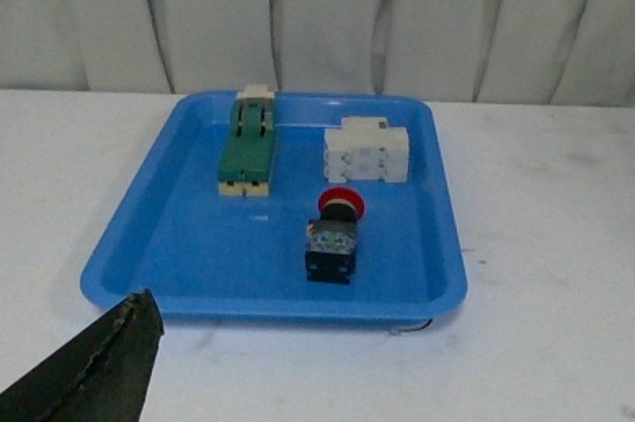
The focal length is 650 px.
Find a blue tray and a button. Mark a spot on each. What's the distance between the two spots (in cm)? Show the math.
Blue tray: at (175, 235), depth: about 52.9 cm
Button: at (333, 235), depth: about 48.1 cm
Difference in the image plane: about 13.0 cm
Depth difference = 52.9 - 48.1 = 4.8 cm
Straight-line distance = sqrt(difference in the image plane^2 + depth difference^2) = sqrt(13.0^2 + 4.8^2) = 13.9 cm
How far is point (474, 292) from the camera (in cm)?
48.3
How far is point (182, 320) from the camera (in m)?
0.450
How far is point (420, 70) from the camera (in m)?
0.721
